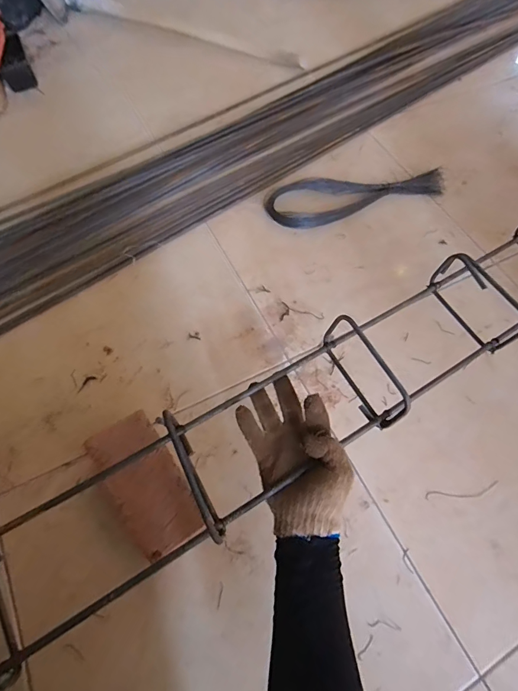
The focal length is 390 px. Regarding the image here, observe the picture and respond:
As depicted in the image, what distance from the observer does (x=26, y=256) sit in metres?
0.763

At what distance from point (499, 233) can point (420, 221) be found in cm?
16.6

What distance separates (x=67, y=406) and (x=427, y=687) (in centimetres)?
63.9

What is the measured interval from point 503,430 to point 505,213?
0.504 m

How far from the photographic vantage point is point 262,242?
0.816 metres

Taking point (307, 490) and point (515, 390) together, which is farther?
point (515, 390)

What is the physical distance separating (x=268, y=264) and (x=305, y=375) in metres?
0.250

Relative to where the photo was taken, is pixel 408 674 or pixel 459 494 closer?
pixel 408 674

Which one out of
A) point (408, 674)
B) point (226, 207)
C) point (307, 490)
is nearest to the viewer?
point (307, 490)

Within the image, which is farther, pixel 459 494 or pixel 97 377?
pixel 97 377

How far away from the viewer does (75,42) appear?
1.174m

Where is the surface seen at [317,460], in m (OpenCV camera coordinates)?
(0.067, 0.130, 0.442)

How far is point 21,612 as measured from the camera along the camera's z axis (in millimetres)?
512

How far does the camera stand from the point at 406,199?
2.901 ft

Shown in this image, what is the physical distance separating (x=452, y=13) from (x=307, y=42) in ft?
1.665

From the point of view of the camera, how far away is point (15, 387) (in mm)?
643

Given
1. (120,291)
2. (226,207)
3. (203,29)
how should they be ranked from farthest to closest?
(203,29) → (226,207) → (120,291)

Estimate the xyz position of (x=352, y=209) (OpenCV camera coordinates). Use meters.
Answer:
(0.206, -0.298, 0.858)

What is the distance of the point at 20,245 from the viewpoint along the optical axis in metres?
0.771

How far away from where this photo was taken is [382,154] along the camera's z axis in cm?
95.0

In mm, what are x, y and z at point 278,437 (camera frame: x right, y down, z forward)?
(23, 112, 474)

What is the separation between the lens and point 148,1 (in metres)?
1.284

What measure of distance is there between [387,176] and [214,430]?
2.324 ft
